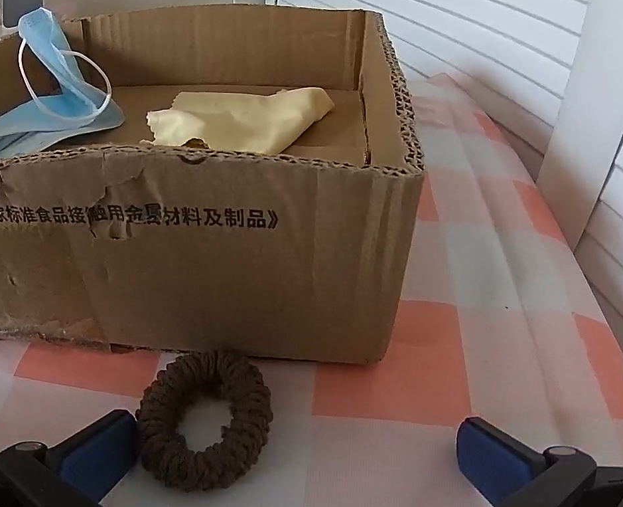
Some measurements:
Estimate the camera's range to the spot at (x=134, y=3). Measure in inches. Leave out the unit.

32.4

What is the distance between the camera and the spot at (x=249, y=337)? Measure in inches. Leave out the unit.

6.2

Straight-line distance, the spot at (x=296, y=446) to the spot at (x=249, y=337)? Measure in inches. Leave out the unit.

1.5

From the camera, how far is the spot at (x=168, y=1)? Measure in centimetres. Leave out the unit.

84.6

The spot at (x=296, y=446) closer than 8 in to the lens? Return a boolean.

true

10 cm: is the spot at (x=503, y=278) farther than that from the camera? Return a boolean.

true

